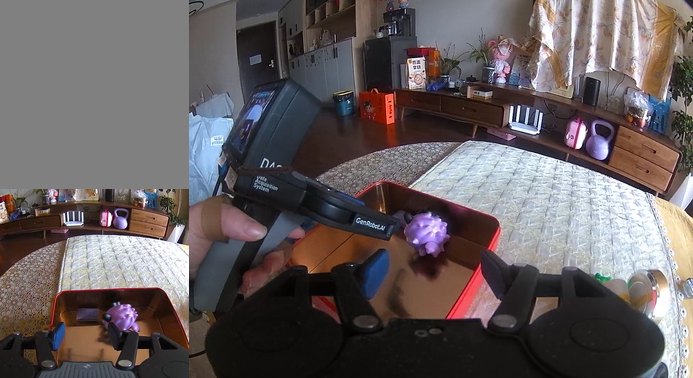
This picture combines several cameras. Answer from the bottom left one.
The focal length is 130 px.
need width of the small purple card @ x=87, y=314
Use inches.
0.9 inches
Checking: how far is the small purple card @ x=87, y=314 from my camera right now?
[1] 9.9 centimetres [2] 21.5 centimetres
2
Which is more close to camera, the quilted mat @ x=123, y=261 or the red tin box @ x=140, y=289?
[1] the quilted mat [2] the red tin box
2
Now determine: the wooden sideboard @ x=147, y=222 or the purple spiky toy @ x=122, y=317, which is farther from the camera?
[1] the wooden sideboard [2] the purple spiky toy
1
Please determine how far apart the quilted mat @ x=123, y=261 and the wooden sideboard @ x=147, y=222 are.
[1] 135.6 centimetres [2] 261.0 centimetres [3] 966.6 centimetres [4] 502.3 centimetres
1
